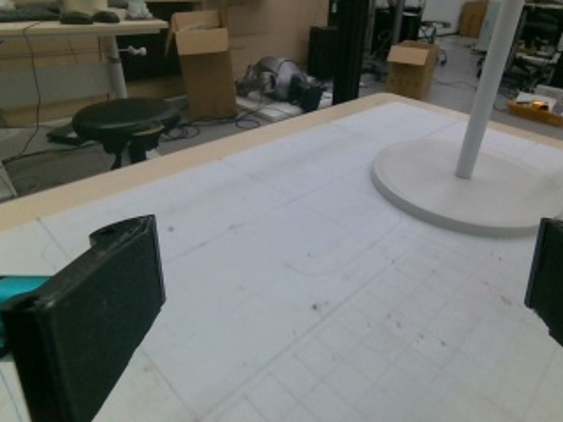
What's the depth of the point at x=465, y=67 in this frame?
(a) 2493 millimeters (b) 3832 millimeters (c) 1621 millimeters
b
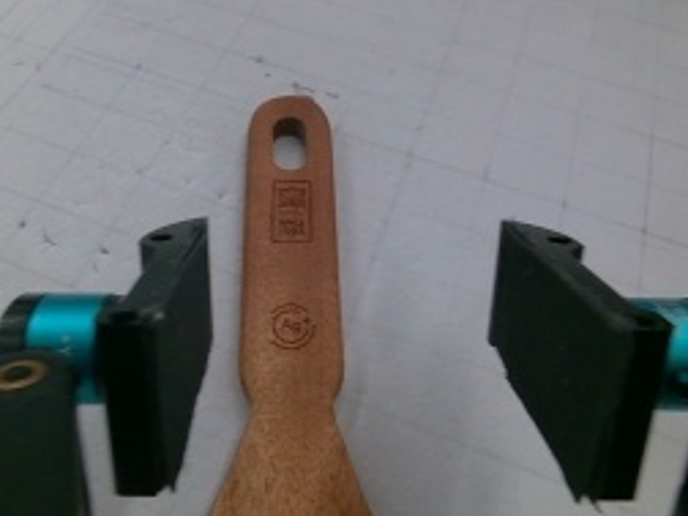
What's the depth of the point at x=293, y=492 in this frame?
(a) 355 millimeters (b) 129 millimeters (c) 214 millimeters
b
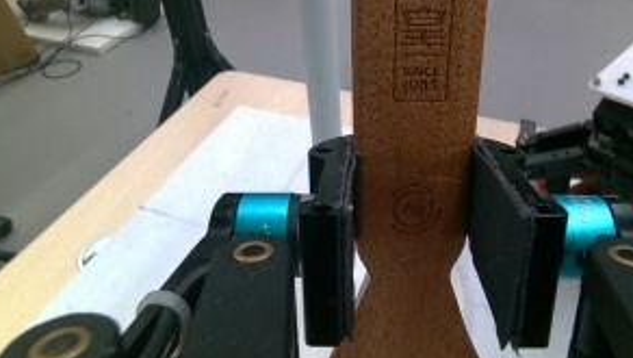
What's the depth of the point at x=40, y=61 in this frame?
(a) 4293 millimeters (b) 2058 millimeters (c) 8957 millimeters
b
